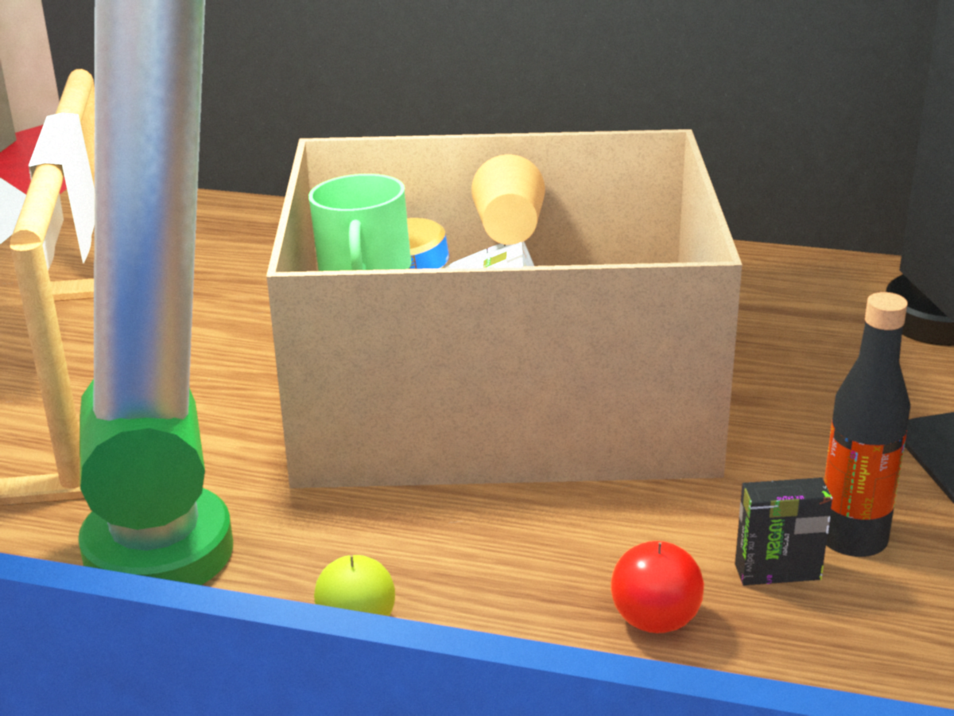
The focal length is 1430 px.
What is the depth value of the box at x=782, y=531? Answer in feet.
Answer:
3.8
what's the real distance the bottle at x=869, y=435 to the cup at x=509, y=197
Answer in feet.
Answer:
1.4
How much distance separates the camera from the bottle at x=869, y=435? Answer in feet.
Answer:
3.8
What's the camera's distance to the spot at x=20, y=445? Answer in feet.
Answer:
4.5
